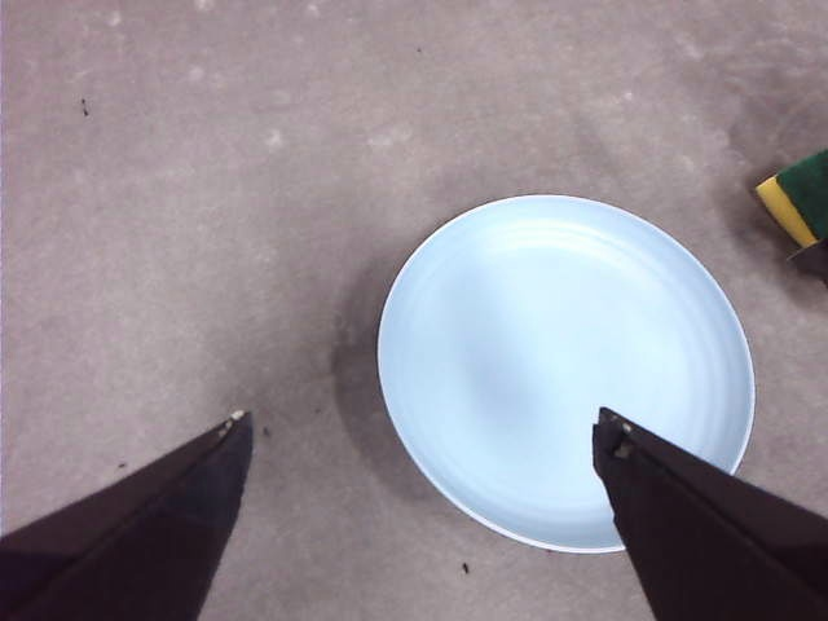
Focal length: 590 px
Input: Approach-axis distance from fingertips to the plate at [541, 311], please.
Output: About 21.6 cm
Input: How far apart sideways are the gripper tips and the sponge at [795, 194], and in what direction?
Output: Right: 23.6 cm
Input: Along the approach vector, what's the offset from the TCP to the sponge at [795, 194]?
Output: About 26.4 cm
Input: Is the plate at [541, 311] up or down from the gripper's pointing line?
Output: Down
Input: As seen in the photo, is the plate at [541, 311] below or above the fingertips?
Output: Above
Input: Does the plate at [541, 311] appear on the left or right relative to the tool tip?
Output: Right
